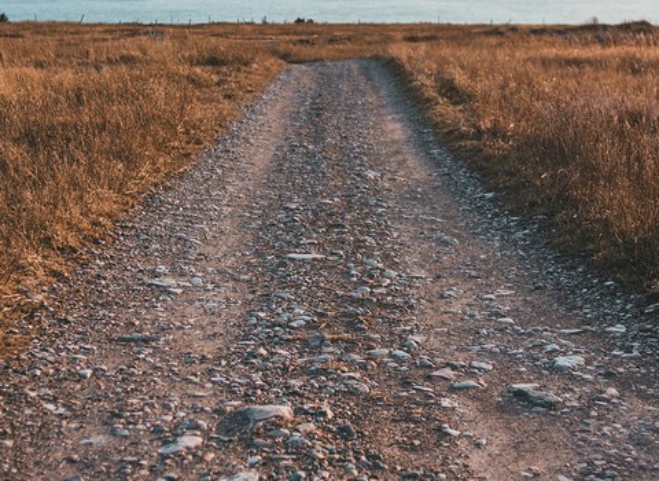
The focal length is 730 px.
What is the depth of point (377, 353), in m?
5.199
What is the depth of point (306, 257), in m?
7.193
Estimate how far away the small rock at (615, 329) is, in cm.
558.2
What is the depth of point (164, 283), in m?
6.398
